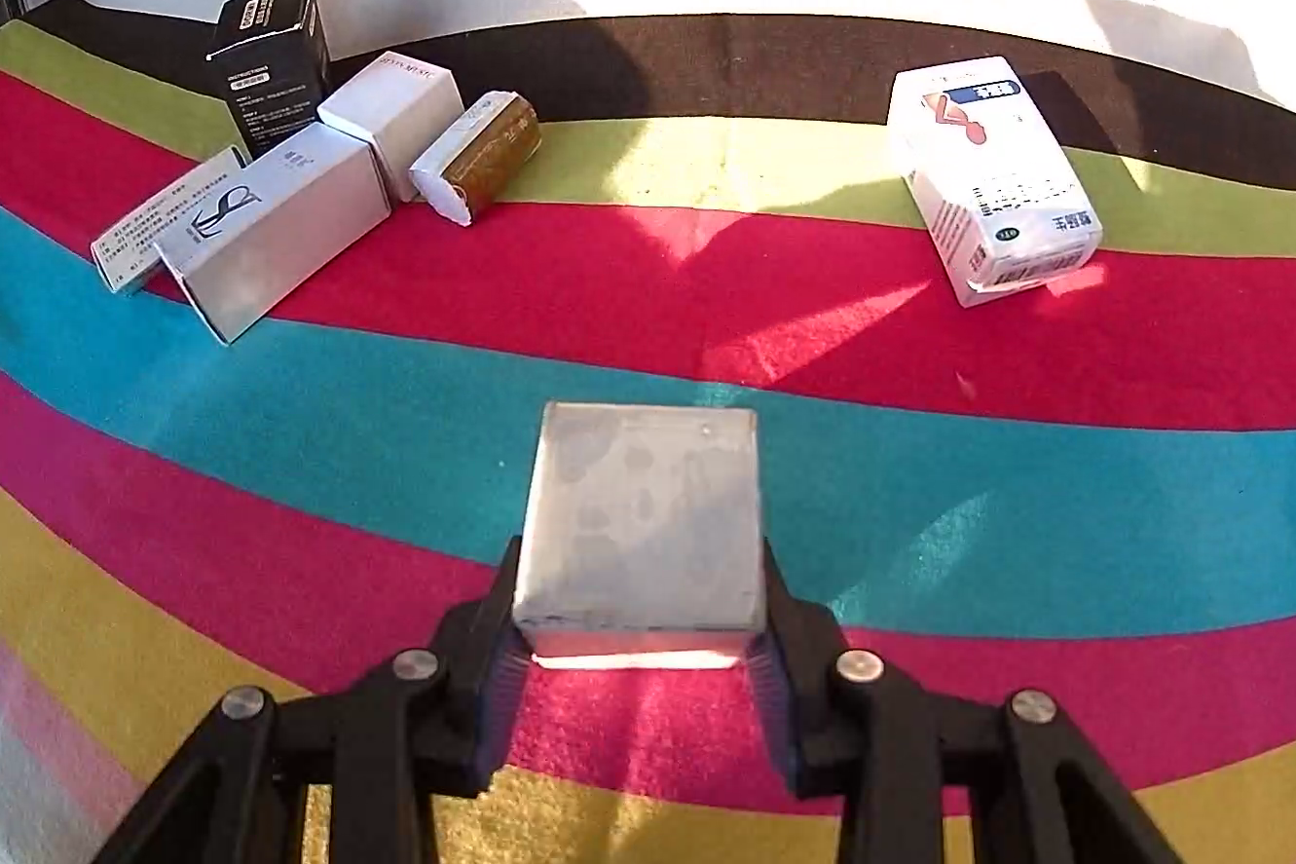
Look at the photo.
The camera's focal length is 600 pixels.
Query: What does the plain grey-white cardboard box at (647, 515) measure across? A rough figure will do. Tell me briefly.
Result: 4 centimetres or so.
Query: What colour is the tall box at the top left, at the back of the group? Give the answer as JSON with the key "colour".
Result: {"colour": "black"}
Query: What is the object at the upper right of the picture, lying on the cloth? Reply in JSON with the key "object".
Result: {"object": "white box with printed writing"}
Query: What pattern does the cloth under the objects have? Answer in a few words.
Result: Wide multicoloured stripes
